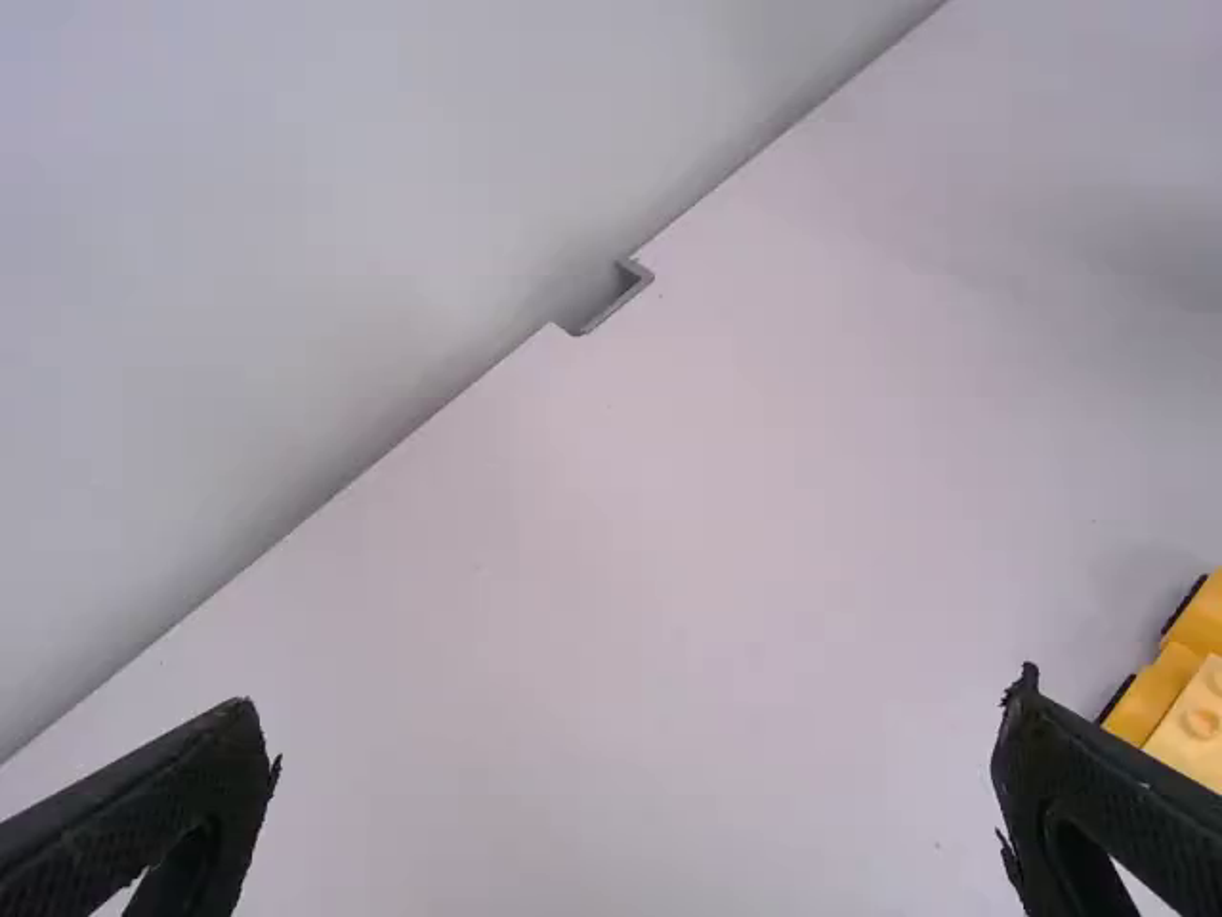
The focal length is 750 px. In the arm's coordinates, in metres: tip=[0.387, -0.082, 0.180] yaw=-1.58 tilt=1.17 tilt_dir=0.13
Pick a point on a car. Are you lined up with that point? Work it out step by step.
Car: pixel (1154, 721)
Where the gripper would land if it went straight down: below the image
Gap right in the image ~ 0.114 m
Gap up in the image ~ 0.052 m
Image right, in the arm's axes = (cos(yaw), sin(yaw)) = (cos(-1.58), sin(-1.58)) = (-0.009, -1.000)
Image up, in the arm's axes = (-sin(yaw), cos(yaw)) = (1.000, -0.009)
Move = gap right * image right + gap up * image up = 0.114 * (-0.009, -1.000) + 0.052 * (1.000, -0.009) = (0.051, -0.114) m
Goal = tip + move = (0.387, -0.082) + (0.051, -0.114) = (0.438, -0.196) m
Length of the move = sqrt(0.051**2 + (-0.114)**2) = 0.125 m
Lined up (within 0.02 m)? 0.125 >= 0.02, so no
